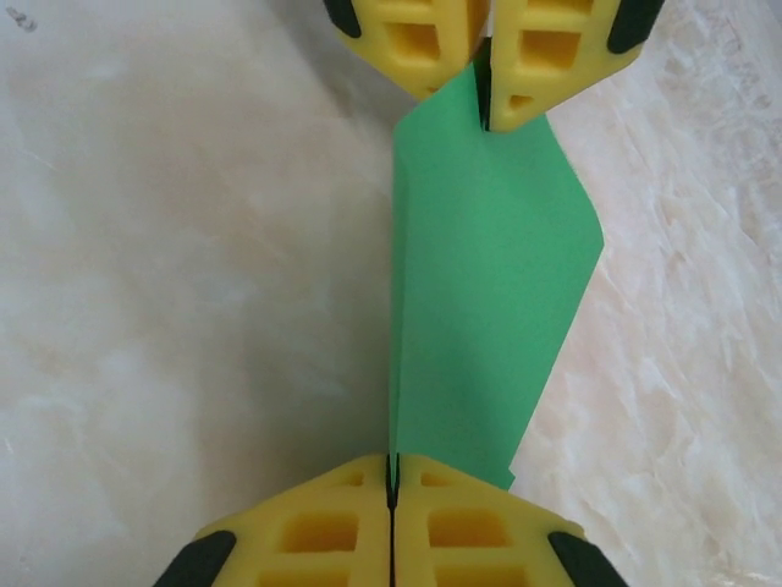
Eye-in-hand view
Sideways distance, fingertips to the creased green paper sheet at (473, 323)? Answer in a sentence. Lining my fingers up with the creased green paper sheet takes a sideways move of 2.0 centimetres right.
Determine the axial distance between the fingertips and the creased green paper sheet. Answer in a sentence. The along-axis distance from the fingertips to the creased green paper sheet works out to 3.7 centimetres.
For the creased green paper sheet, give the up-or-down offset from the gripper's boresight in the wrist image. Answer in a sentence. From the hand camera's perspective, the creased green paper sheet is offset from the gripper centerline by 1.4 centimetres up.
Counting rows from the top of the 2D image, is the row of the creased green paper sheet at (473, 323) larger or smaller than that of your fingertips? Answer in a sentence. The row number is smaller for the creased green paper sheet at (473, 323).
